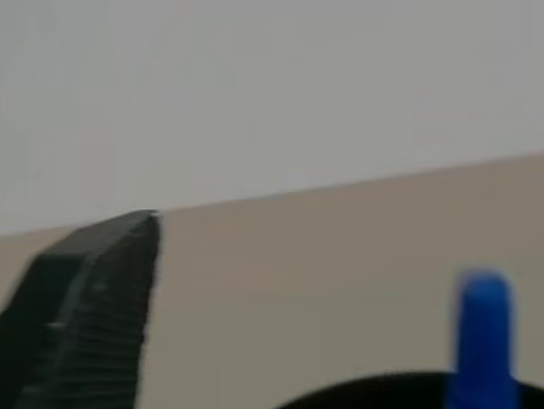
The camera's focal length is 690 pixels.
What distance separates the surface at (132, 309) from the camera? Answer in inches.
~3.5 inches
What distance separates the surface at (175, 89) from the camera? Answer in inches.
~22.8 inches
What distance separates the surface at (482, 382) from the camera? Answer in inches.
~5.0 inches
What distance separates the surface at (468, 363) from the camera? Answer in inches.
~5.1 inches
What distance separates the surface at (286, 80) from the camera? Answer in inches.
~23.1 inches
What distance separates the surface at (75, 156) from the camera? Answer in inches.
~23.3 inches
